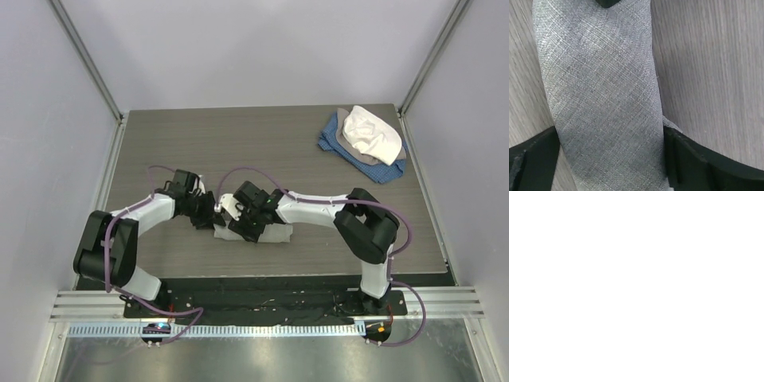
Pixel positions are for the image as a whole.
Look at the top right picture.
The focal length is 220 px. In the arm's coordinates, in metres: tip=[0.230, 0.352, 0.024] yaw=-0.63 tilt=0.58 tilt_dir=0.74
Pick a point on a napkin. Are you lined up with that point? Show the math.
Napkin: at (598, 84)
Going straight down, the gripper lands at: (611, 132)
Error right in the picture ≈ -0.010 m
Error up in the picture ≈ 0.039 m
Picture right, in the arm's axes = (cos(yaw), sin(yaw)) = (cos(-0.63), sin(-0.63)) = (0.808, -0.589)
Picture up, in the arm's axes = (-sin(yaw), cos(yaw)) = (0.589, 0.808)
Move = error right × picture right + error up × picture up = -0.010 × (0.808, -0.589) + 0.039 × (0.589, 0.808) = (0.015, 0.037) m
Target = tip + move = (0.230, 0.352) + (0.015, 0.037) = (0.245, 0.389) m
Length of the move = √(0.015² + 0.037²) = 0.040 m
Lined up (within 0.02 m)? 0.040 ≥ 0.02, so no
